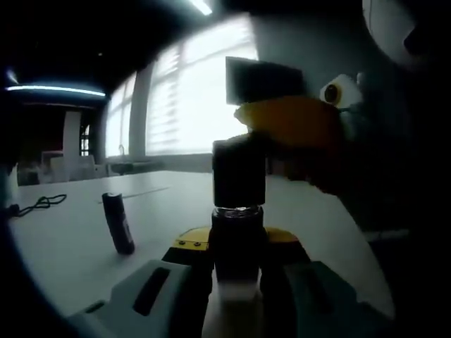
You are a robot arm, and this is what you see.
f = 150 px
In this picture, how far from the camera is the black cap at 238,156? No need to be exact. 88 millimetres
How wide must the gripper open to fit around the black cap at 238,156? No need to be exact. 31 millimetres
